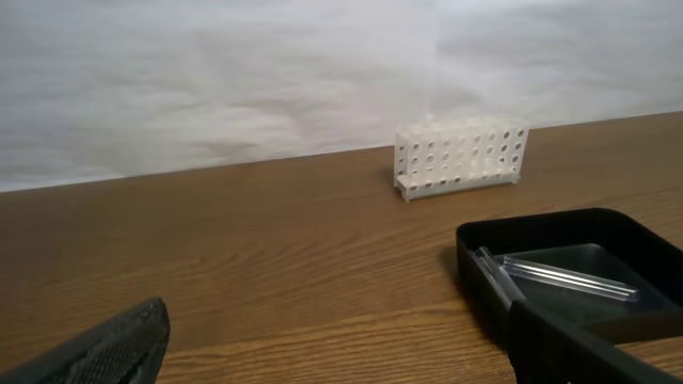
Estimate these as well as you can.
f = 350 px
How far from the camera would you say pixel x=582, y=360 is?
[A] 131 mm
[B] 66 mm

B

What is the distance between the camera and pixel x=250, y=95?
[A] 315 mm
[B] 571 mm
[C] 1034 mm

B

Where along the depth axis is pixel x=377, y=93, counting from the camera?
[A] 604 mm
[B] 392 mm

A

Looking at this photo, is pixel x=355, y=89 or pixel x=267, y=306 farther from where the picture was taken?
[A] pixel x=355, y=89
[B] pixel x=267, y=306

A

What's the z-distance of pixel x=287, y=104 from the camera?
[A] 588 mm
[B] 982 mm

A

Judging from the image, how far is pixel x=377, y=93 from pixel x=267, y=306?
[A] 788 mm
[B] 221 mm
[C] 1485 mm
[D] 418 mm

D

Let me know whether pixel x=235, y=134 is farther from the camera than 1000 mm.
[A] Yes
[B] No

B

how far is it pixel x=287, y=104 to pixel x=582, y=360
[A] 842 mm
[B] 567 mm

B

